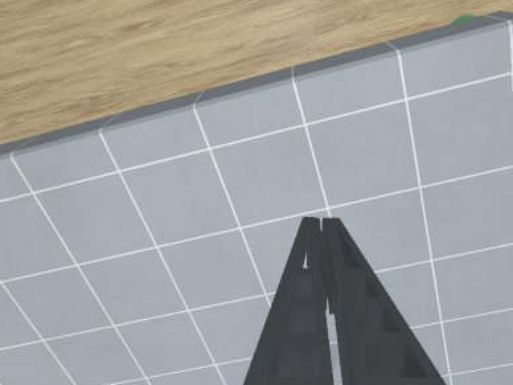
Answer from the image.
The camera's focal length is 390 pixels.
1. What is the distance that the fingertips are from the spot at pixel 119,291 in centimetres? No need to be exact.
18
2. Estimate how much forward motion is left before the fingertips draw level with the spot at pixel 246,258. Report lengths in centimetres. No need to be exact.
9
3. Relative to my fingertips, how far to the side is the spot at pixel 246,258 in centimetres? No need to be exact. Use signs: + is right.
-3
